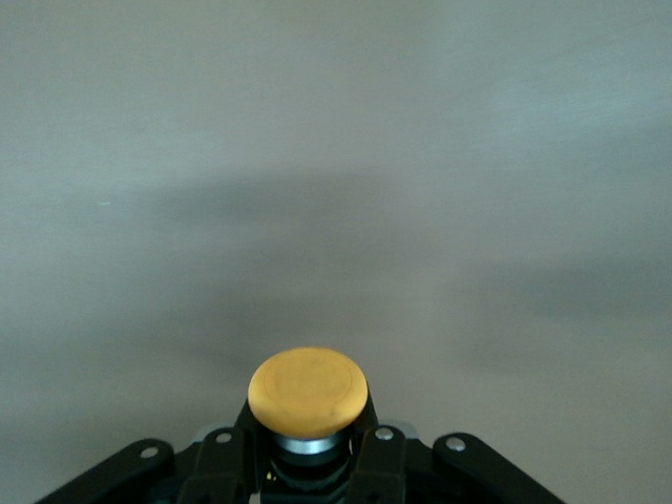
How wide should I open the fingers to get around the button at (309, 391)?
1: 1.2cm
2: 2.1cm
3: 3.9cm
3
